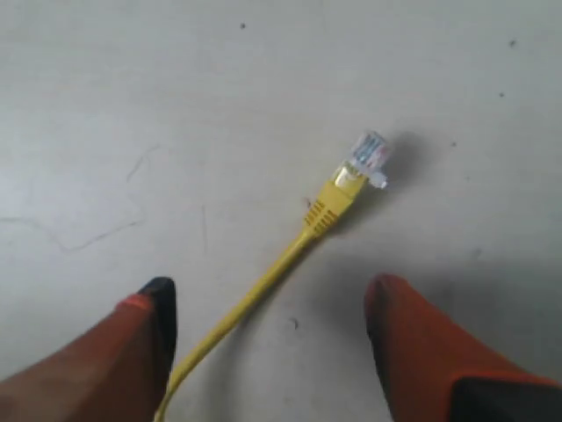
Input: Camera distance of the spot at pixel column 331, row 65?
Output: 15.5 cm
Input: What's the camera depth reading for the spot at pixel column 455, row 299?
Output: 14.9 cm
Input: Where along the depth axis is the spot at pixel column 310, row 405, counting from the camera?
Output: 15.6 cm
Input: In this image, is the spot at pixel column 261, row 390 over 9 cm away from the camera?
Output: yes
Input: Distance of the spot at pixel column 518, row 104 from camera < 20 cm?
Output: yes
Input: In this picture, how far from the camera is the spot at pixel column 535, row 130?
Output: 14.5 cm
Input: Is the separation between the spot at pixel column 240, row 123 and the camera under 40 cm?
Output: yes
